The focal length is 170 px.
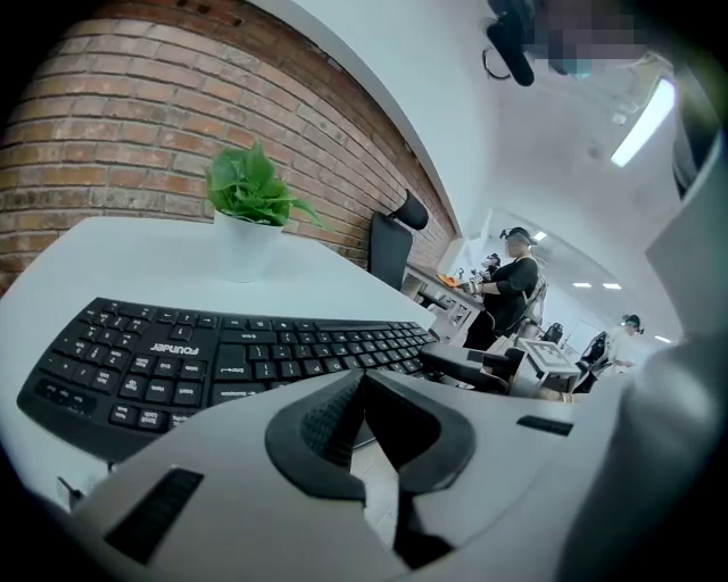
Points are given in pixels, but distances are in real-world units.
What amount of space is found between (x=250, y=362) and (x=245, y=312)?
0.280ft

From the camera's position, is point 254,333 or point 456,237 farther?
point 456,237

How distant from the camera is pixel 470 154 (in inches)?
43.91

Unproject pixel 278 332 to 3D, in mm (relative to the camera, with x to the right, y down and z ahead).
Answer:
(-82, 44, 159)

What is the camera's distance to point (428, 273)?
144.9 centimetres

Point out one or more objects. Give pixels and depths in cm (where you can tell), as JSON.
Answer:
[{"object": "brick wall", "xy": [104, 126]}, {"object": "leafy green plant", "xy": [253, 194], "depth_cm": 17.2}, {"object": "white pot", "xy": [245, 244], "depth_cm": 19.9}]

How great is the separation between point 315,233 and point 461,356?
0.711 meters

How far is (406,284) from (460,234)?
1.284 metres

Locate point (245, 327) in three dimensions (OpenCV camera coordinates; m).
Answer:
(-0.110, 0.038, 0.144)

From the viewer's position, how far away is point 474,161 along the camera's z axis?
1265mm

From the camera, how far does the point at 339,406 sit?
0.080 meters

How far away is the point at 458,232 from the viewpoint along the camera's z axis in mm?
2188

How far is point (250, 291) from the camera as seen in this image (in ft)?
0.741

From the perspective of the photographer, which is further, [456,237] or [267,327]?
[456,237]

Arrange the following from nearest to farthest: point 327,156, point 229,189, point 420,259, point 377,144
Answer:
point 229,189
point 327,156
point 377,144
point 420,259

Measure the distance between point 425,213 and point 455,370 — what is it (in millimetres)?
1044

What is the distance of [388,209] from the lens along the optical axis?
3.267 feet

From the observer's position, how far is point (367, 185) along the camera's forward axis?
2.570ft
